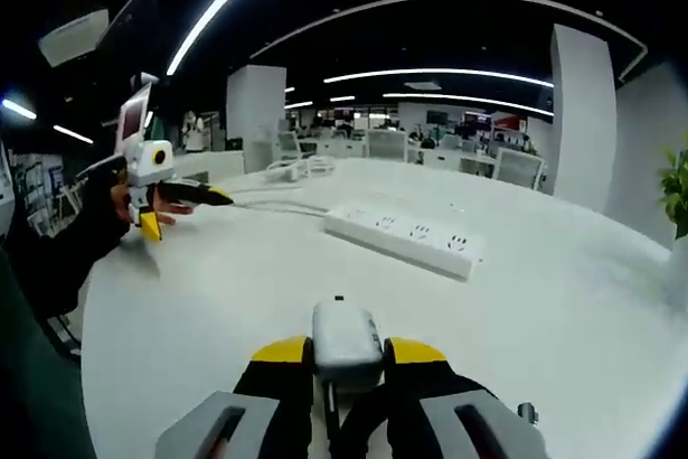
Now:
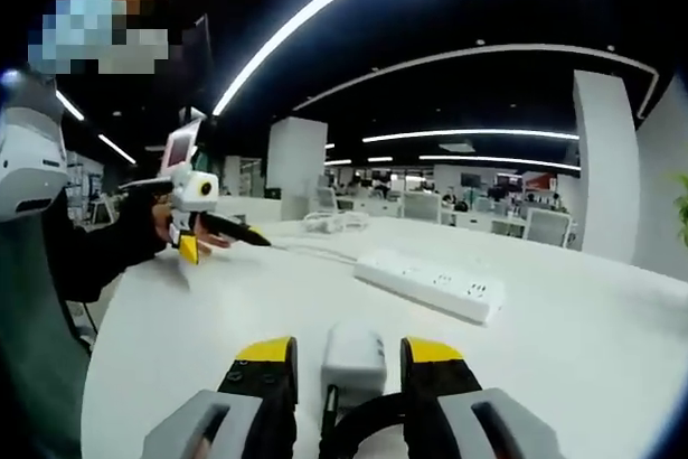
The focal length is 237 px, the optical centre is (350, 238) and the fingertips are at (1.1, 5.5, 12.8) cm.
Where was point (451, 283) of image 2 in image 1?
[429, 235]
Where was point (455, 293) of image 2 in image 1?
[435, 246]
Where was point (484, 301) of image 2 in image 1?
[466, 256]
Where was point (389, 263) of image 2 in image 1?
[361, 214]
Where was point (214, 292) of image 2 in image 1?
[183, 270]
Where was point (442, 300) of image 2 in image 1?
[420, 253]
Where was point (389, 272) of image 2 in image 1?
[362, 224]
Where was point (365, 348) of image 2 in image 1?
[358, 338]
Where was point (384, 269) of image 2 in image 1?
[356, 221]
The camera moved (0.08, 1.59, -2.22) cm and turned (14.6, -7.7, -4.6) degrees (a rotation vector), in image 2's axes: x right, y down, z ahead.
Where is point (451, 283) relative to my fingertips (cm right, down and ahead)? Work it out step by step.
Match in image 1: (429, 235)
Lens distortion: too large to triangulate
Depth by eye: about 26.2 cm
Right of the camera: about 12.0 cm
Down from the camera: about 5.4 cm
Offset = (right, down, depth) - fingertips = (12.0, 5.4, 26.2) - (1.1, 5.5, 12.8) = (10.9, -0.1, 13.4) cm
Is that point where the fingertips would close? no
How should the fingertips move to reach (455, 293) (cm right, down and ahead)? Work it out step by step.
Match in image 1: (435, 246)
Lens distortion: too large to triangulate
Depth by eye: about 24.5 cm
Right of the camera: about 11.9 cm
Down from the camera: about 6.2 cm
Offset = (right, down, depth) - fingertips = (11.9, 6.2, 24.5) - (1.1, 5.5, 12.8) = (10.8, 0.7, 11.7) cm
Is that point where the fingertips would close? no
